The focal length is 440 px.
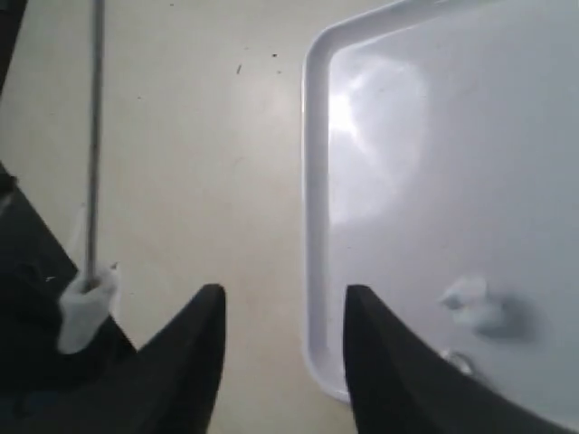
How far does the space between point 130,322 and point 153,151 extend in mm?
182

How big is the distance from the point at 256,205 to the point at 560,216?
21.8 centimetres

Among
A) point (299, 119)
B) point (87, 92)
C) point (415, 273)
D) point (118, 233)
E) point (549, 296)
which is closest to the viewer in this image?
point (549, 296)

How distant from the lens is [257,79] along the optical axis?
0.386 metres

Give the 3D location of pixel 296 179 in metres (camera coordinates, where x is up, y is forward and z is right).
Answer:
(0.015, 0.347, 0.006)

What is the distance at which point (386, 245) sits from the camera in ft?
0.953

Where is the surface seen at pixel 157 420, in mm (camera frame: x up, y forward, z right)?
(-30, 61, -18)

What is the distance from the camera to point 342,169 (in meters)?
0.319

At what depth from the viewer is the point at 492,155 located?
25.4 centimetres

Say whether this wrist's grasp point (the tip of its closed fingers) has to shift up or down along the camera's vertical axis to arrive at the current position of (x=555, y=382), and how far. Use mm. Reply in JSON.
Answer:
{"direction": "down", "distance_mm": 60}

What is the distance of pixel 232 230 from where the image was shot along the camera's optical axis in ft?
1.272

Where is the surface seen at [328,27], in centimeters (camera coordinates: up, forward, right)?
(12.6, 32.9, 3.0)

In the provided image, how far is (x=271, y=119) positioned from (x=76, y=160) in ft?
1.126

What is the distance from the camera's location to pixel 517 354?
0.774 ft

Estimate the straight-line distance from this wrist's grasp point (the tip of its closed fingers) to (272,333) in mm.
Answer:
238

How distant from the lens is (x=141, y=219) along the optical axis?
0.480 m

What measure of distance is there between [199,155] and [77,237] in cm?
24.8

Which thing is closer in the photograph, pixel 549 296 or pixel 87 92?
pixel 549 296

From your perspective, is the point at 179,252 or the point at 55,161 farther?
the point at 55,161

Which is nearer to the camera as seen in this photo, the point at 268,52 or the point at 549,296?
the point at 549,296

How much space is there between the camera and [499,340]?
0.241 meters

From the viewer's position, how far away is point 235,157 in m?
0.394

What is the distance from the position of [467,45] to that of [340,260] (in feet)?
0.521

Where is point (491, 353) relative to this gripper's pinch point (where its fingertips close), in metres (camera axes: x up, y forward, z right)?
(-0.052, 0.123, 0.110)

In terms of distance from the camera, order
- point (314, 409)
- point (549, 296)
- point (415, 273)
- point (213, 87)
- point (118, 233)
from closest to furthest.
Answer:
point (549, 296)
point (415, 273)
point (314, 409)
point (213, 87)
point (118, 233)

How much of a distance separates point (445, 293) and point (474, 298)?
0.016 meters

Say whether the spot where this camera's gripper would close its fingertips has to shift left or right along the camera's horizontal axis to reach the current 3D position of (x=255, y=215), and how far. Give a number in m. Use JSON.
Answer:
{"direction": "left", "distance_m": 0.027}
